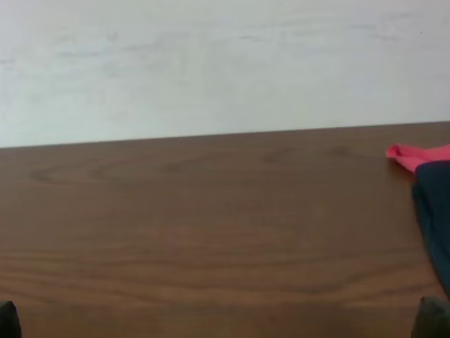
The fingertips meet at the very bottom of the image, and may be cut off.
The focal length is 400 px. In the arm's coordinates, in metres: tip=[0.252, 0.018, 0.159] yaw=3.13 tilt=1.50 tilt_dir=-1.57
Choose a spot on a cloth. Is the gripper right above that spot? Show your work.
Cloth: at (409, 156)
Where the gripper would land: below the image
Error right in the image: about 0.209 m
Error up in the image: about 0.365 m
Image right, in the arm's axes = (cos(yaw), sin(yaw)) = (cos(3.13), sin(3.13)) = (-1.000, 0.012)
Image up, in the arm's axes = (-sin(yaw), cos(yaw)) = (-0.012, -1.000)
Move = error right * image right + error up * image up = 0.209 * (-1.000, 0.012) + 0.365 * (-0.012, -1.000) = (-0.213, -0.362) m
New position = tip + move = (0.252, 0.018) + (-0.213, -0.362) = (0.039, -0.344) m
Length of the move = sqrt((-0.213)^2 + (-0.362)^2) = 0.420 m
Lined up (within 0.02 m)? 0.420 >= 0.02, so no
